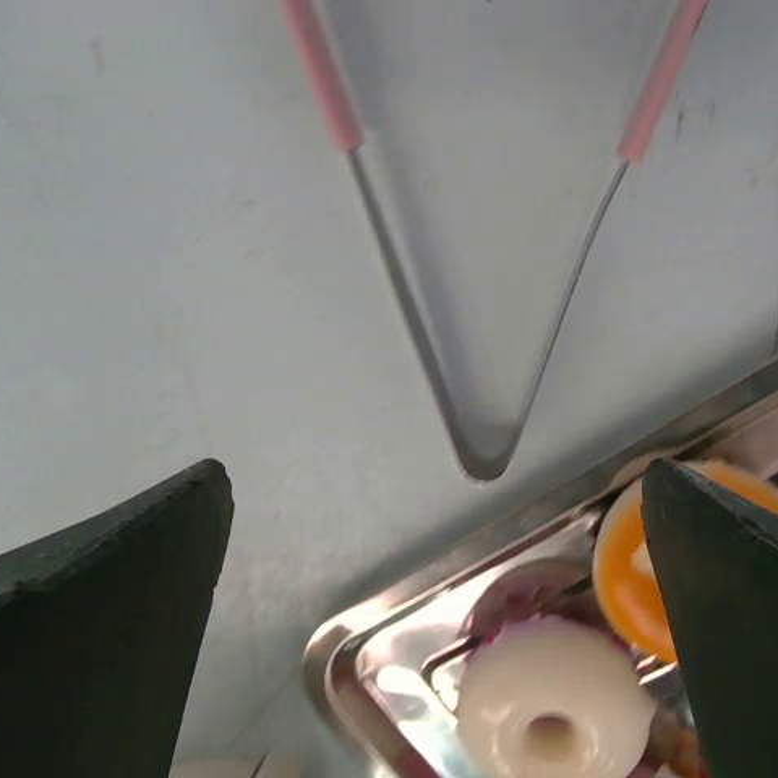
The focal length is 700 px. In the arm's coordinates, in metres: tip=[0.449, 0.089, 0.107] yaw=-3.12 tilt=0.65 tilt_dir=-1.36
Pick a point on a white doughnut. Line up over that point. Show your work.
White doughnut: pixel (556, 705)
Where the gripper would land: (476, 371)
Error right in the image ≈ 0.031 m
Error up in the image ≈ -0.111 m
Image right, in the arm's axes = (cos(yaw), sin(yaw)) = (cos(-3.12), sin(-3.12)) = (-1.000, -0.022)
Image up, in the arm's axes = (-sin(yaw), cos(yaw)) = (0.022, -1.000)
Move = error right × image right + error up × image up = 0.031 × (-1.000, -0.022) + (-0.111) × (0.022, -1.000) = (-0.033, 0.110) m
Goal = tip + move = (0.449, 0.089) + (-0.033, 0.110) = (0.416, 0.199) m
Distance to move = √((-0.033)² + 0.110²) = 0.115 m
Lined up before the move (within 0.02 m)? 0.115 ≥ 0.02, so no
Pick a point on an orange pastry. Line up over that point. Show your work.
Orange pastry: pixel (623, 568)
Where the gripper would land: (476, 371)
Error right in the image ≈ 0.050 m
Error up in the image ≈ -0.056 m
Image right, in the arm's axes = (cos(yaw), sin(yaw)) = (cos(-3.12), sin(-3.12)) = (-1.000, -0.022)
Image up, in the arm's axes = (-sin(yaw), cos(yaw)) = (0.022, -1.000)
Move = error right × image right + error up × image up = 0.050 × (-1.000, -0.022) + (-0.056) × (0.022, -1.000) = (-0.051, 0.055) m
Goal = tip + move = (0.449, 0.089) + (-0.051, 0.055) = (0.398, 0.144) m
Distance to move = √((-0.051)² + 0.055²) = 0.075 m
Lined up before the move (within 0.02 m)? 0.075 ≥ 0.02, so no
